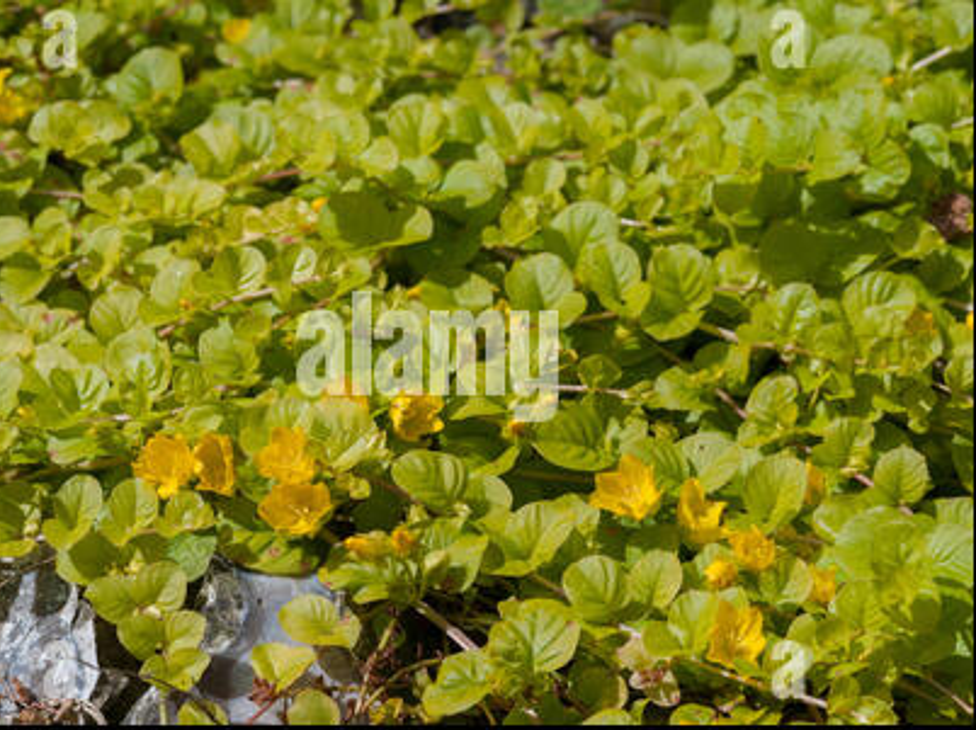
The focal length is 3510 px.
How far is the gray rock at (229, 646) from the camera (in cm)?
102.3
